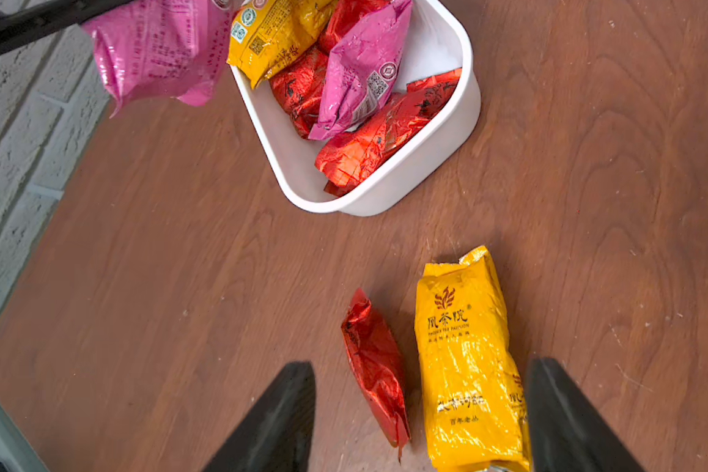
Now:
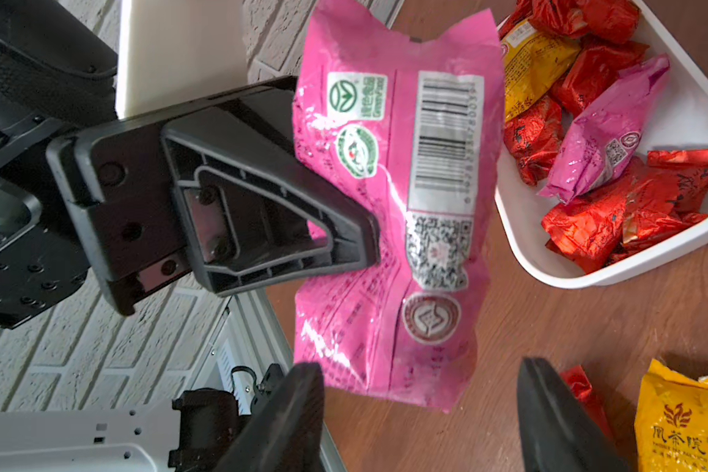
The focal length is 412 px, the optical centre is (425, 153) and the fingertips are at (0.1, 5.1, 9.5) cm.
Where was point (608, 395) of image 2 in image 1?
[393, 316]
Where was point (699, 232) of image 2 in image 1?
[439, 120]
